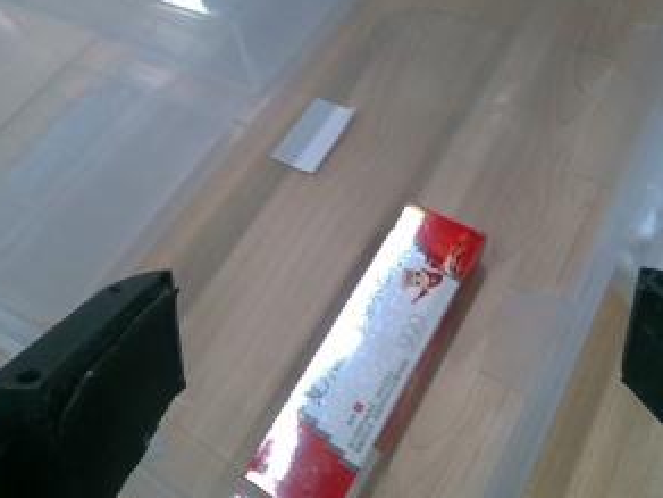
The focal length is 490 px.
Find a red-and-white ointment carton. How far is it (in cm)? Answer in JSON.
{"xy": [332, 430], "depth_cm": 19.5}
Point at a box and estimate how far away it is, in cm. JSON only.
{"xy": [80, 112], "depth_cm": 33.4}
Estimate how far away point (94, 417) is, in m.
0.07
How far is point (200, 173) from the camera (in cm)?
29.8
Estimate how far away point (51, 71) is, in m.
0.36
